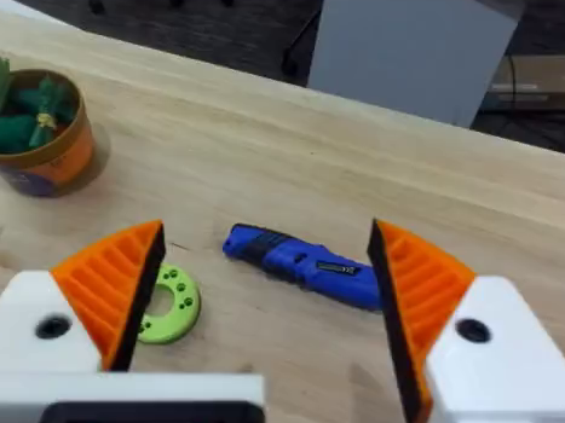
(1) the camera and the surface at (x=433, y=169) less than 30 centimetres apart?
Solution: no
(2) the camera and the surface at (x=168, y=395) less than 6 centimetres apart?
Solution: no
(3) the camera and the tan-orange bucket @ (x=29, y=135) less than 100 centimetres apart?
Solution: yes
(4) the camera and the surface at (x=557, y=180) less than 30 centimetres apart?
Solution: no
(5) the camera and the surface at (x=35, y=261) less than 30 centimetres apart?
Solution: no
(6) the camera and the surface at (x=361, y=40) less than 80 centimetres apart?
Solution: no
